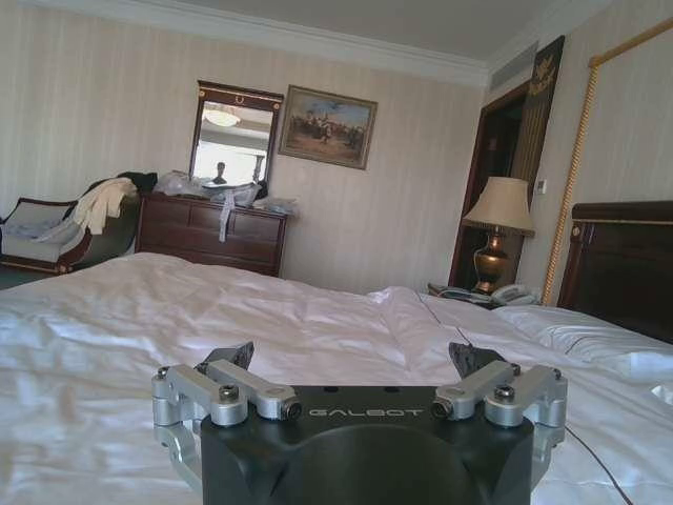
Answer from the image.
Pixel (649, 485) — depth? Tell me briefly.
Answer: Its depth is about 0.52 m.
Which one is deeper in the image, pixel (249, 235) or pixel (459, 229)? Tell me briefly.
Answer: Looks like pixel (459, 229).
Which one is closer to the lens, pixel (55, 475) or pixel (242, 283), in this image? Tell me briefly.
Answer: It's pixel (55, 475).
